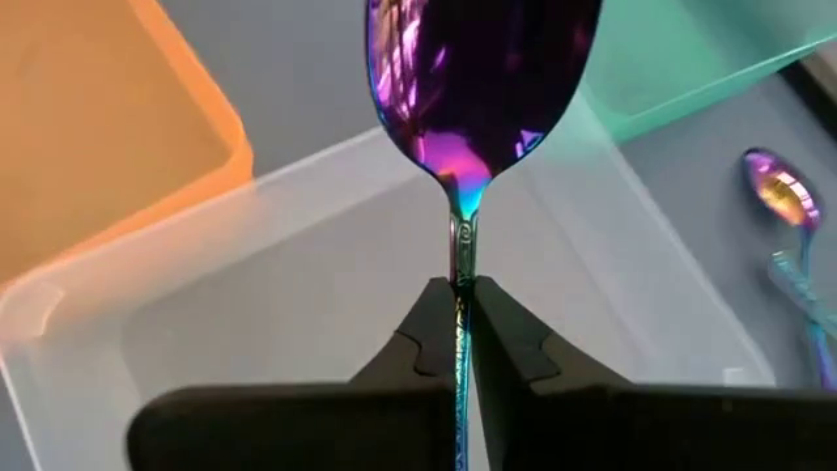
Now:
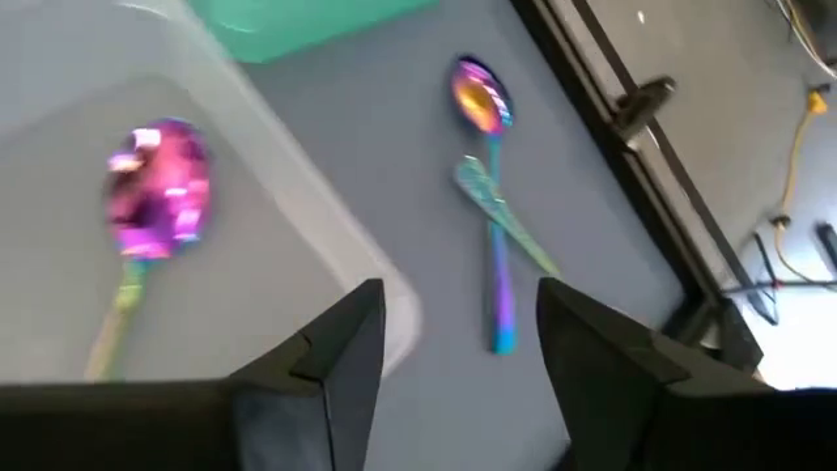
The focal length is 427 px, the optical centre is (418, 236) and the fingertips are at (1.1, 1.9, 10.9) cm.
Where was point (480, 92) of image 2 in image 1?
[780, 184]
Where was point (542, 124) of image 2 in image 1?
out of view
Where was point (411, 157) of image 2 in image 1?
[712, 248]
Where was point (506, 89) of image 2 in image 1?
[808, 181]
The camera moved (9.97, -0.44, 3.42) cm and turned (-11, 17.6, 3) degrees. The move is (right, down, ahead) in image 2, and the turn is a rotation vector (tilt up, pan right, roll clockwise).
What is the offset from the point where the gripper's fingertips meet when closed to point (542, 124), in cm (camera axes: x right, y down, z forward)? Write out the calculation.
In image 1: out of view, so can't triangulate
Depth by eye ≈ 31.3 cm
Right of the camera = (x - centre x) · depth / focal length = (542 - 418) · 31.3 / 427 = 9.1 cm
Down from the camera = (y - centre y) · depth / focal length = (124 - 236) · 31.3 / 427 = -8.2 cm
From the fingertips = (right, down, depth) - fingertips = (9.1, -8.2, 31.3) - (1.1, 1.9, 10.9) = (8.0, -10.1, 20.4) cm
Between the fingers? no
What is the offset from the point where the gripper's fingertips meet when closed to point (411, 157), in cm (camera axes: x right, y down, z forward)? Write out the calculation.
In image 1: (712, 248)
Lens distortion: small
Corrected for the turn = (712, 248) rotated by (11, -17.6, -3) degrees = (549, 159)
Parallax in x = 549 - 411 = 138 px
Pixels from centre = 549 - 418 = 131 px
Depth = (focal length · move right - pixels from centre · move ahead) / parallax = (427 · 9.97 - 131 · 3.42) / 138 = (4257.19 - 448.02) / 138 = 3809.17 / 138 = 27.6 cm
Right of the camera = (x - centre x) · depth / focal length = (411 - 418) · 27.6 / 427 = -0.5 cm
Down from the camera = (y - centre y) · depth / focal length = (157 - 236) · 27.6 / 427 = -5.1 cm
From the fingertips = (right, down, depth) - fingertips = (-0.5, -5.1, 27.6) - (1.1, 1.9, 10.9) = (-1.6, -7.0, 16.7) cm
Between the fingers? no
